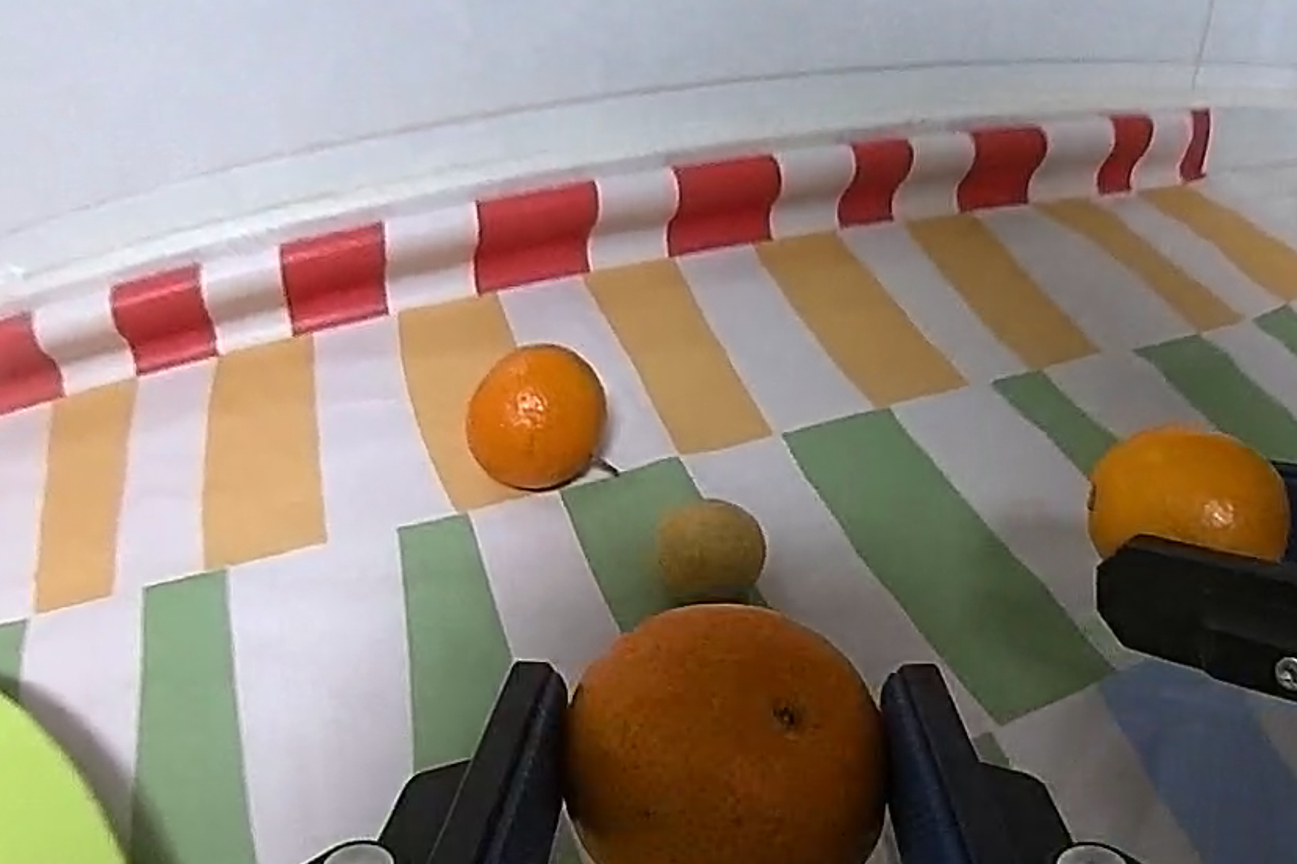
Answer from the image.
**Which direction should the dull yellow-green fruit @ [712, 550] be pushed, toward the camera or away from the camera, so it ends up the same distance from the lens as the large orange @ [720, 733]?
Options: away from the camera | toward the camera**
toward the camera

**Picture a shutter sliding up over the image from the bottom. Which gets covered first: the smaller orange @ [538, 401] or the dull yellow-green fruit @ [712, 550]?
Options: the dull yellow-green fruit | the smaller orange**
the dull yellow-green fruit

